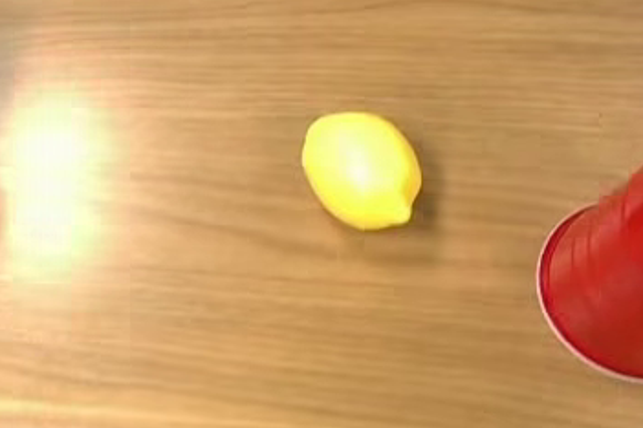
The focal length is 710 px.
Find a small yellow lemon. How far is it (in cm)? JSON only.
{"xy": [363, 171], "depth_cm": 33.5}
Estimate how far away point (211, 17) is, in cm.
42.5
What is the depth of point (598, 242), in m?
0.305
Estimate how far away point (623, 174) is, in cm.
37.1
